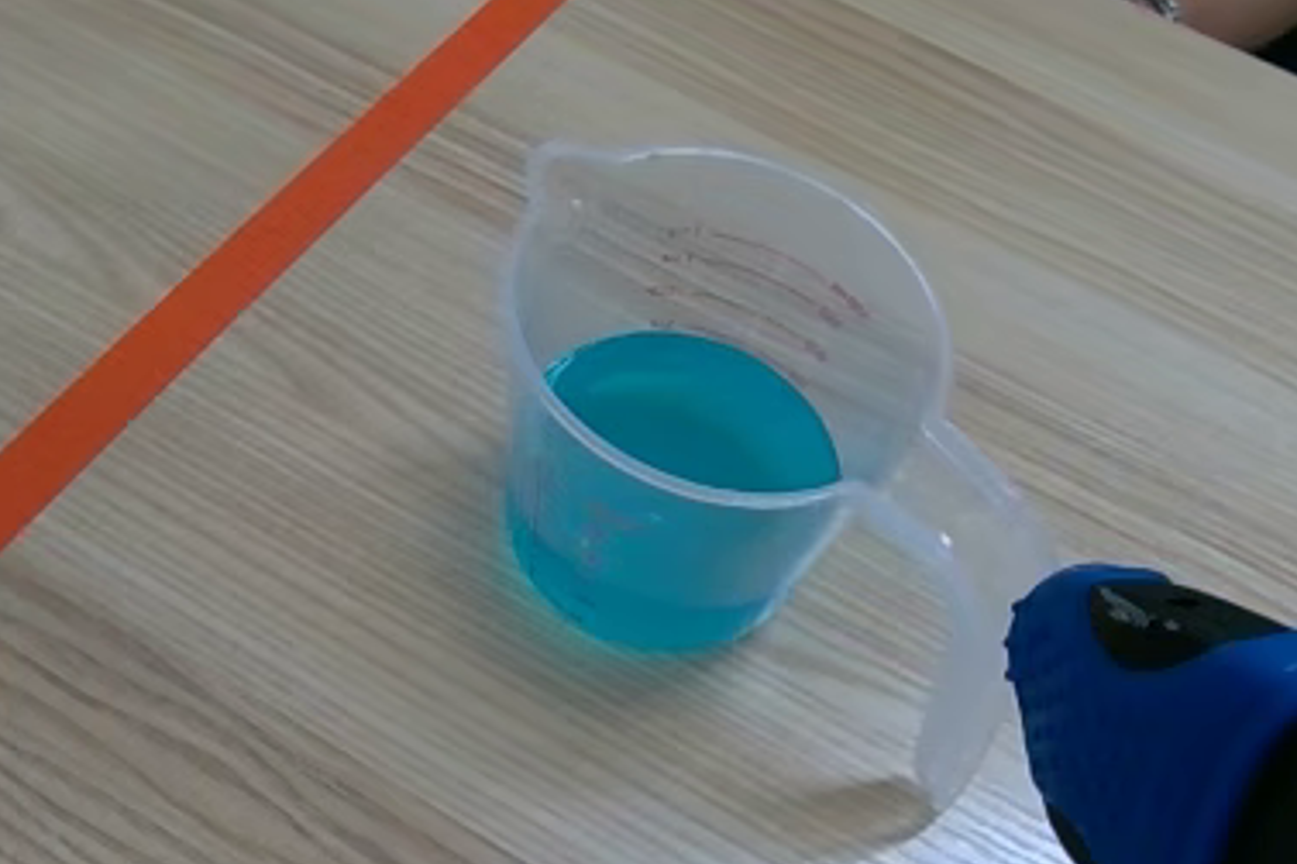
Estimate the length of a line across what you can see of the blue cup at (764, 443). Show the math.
True span ≈ 10.6 cm
Edges: (663, 649), (876, 220)
Span in pixels = √((876 − 663)² + (649 − 220)²) = 479 px
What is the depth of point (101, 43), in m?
0.413
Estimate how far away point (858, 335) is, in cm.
30.6
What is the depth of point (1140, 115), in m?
0.456
